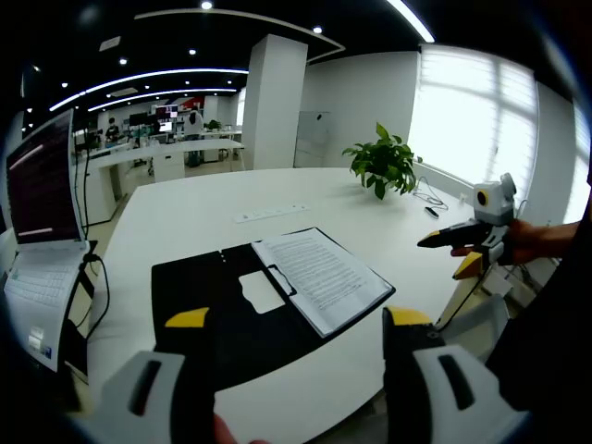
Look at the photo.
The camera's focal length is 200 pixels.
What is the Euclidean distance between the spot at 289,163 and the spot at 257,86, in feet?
The Euclidean distance from the spot at 289,163 to the spot at 257,86 measures 4.7 feet.
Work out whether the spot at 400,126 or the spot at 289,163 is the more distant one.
Of the spot at 400,126 and the spot at 289,163, the one farther from the camera is the spot at 289,163.
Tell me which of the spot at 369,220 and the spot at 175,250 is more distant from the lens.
Of the spot at 369,220 and the spot at 175,250, the one sitting further away is the spot at 369,220.
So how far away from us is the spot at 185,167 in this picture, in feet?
The spot at 185,167 has a depth from the camera of 12.9 feet.
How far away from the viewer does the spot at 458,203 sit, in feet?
Measured from the camera, the spot at 458,203 is 4.2 feet away.
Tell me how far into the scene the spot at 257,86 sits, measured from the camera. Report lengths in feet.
The spot at 257,86 is at a depth of 7.7 feet.
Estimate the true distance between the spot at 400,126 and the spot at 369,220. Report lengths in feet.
The distance of the spot at 400,126 from the spot at 369,220 is about 7.3 feet.
